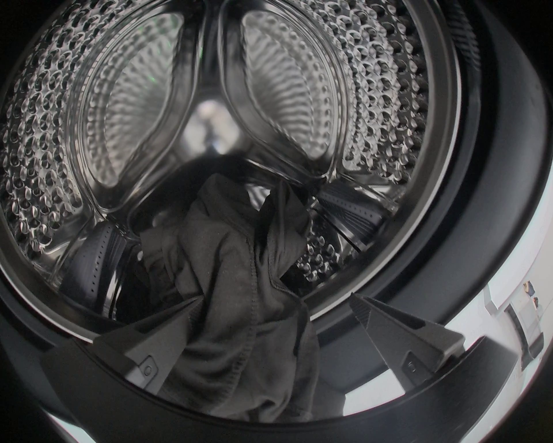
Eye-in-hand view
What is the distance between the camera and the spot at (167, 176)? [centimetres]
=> Approximately 18.5 cm.
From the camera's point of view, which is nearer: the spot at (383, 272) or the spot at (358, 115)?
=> The spot at (383, 272).
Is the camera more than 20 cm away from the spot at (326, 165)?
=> Yes.
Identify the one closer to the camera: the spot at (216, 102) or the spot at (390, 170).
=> The spot at (216, 102).
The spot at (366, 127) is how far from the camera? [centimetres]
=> Approximately 21.5 cm.
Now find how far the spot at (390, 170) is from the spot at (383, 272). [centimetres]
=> Approximately 18.6 cm.
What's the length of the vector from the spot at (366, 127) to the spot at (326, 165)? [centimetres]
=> Approximately 11.6 cm.
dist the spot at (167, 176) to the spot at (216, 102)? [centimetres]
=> Approximately 12.6 cm.
